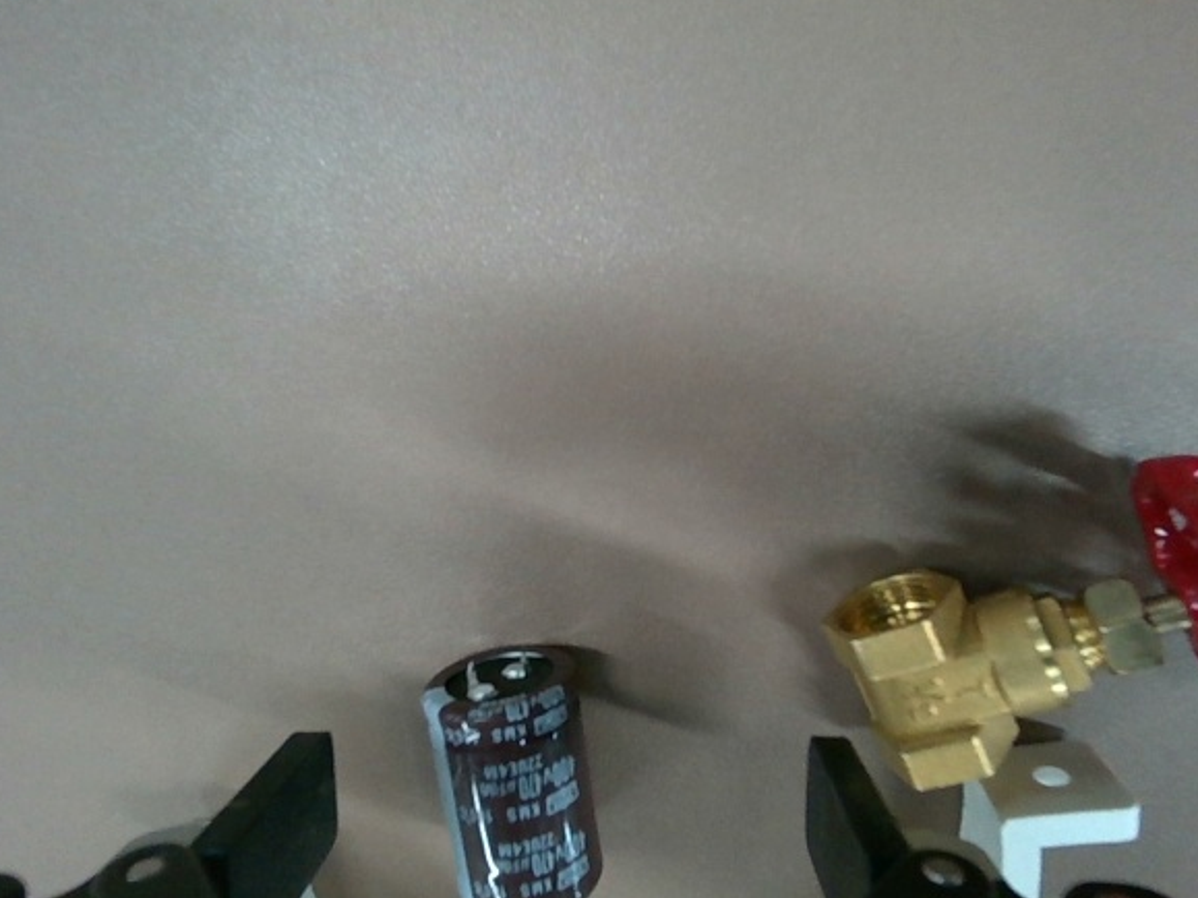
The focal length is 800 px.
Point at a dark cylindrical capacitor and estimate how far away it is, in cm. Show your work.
Pixel: (501, 706)
Edge pixels: (444, 801), (588, 773)
Size in the image = √((588 - 444)² + (801 - 773)²) = 147 px
Actual size ≈ 2.8 cm
Distance = focal length × actual size / size in the image = 800 × 2.8 / 147 = 15.2 cm
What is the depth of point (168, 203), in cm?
15.5
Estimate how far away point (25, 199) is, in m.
0.156
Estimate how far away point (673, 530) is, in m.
0.164
